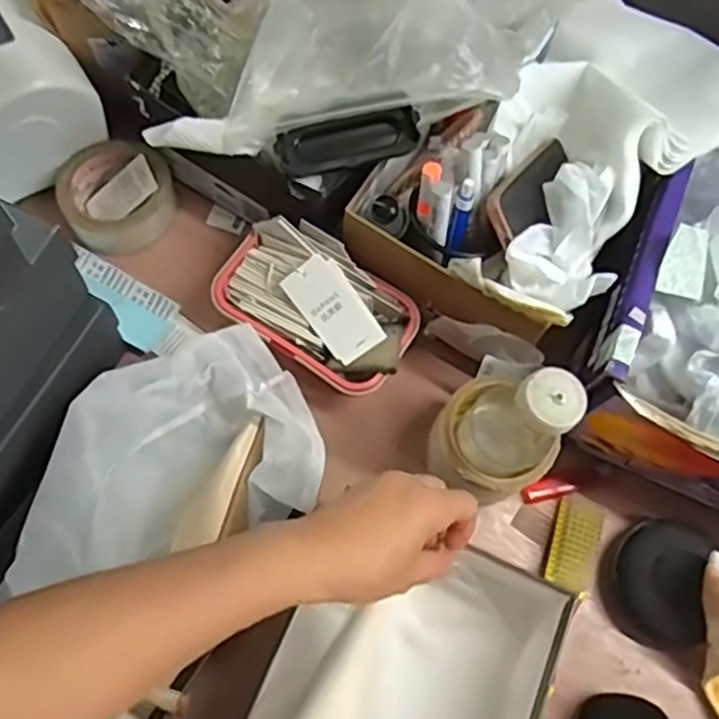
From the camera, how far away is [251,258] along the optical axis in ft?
2.04

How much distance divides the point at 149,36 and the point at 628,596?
59.7cm

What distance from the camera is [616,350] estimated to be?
1.666 feet

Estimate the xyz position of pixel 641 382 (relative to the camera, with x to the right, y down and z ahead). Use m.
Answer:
(0.236, 0.019, 0.622)

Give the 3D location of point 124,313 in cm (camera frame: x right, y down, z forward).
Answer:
(-21.0, -4.2, 63.8)

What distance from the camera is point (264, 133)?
0.57m

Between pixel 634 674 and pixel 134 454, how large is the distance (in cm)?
42.5

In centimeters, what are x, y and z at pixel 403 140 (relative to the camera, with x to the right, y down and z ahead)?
(3.4, -17.5, 57.9)

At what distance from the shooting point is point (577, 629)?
1.916ft

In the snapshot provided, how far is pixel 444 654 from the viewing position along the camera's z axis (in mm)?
526

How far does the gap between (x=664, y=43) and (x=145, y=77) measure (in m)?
0.46

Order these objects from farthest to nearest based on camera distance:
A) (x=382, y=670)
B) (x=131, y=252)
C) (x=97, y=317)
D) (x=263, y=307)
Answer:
(x=131, y=252) > (x=263, y=307) > (x=97, y=317) > (x=382, y=670)

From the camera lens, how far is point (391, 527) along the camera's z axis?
41.2cm

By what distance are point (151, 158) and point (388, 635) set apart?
1.504ft

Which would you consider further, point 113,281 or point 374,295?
point 113,281

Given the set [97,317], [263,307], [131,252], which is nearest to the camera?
[97,317]

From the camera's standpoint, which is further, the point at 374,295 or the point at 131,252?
the point at 131,252

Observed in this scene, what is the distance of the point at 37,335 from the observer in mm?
512

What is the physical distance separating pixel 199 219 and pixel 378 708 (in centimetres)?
44.8

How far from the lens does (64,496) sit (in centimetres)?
49.7

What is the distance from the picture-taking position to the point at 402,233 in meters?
0.61

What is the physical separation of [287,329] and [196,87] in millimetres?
215

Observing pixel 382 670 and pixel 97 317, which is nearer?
pixel 382 670
